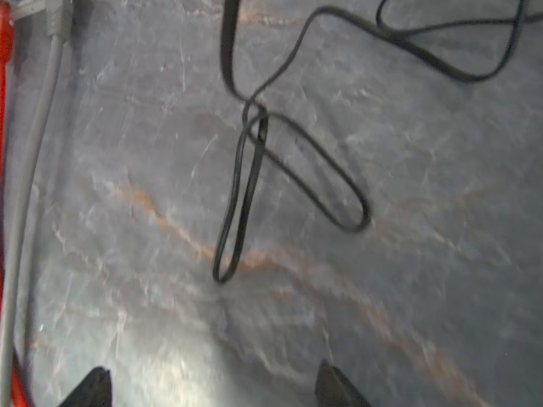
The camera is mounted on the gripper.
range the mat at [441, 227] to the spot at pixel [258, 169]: 2.8 inches
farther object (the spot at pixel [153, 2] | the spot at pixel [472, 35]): the spot at pixel [153, 2]
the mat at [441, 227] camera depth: 5.2 inches
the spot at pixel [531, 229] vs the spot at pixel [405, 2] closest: the spot at pixel [531, 229]
